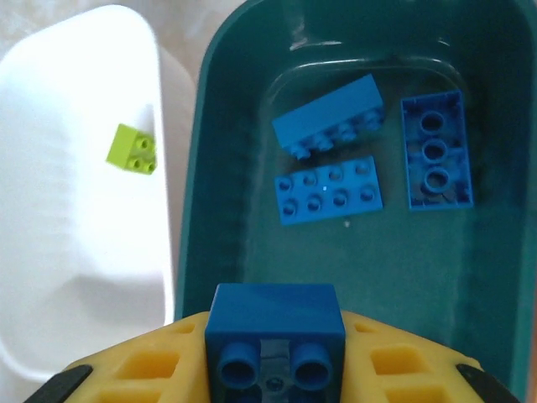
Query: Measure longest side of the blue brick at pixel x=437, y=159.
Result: At full length, the blue brick at pixel x=437, y=159 measures close to 6.4 centimeters.
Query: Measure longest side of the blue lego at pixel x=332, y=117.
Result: At full length, the blue lego at pixel x=332, y=117 measures close to 6.2 centimeters.
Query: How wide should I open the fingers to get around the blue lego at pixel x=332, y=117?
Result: The blue lego at pixel x=332, y=117 measures 3.0 centimeters across.
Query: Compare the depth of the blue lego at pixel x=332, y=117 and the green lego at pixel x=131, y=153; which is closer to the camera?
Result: From the camera's viewpoint, the closer of the blue lego at pixel x=332, y=117 and the green lego at pixel x=131, y=153 is the blue lego.
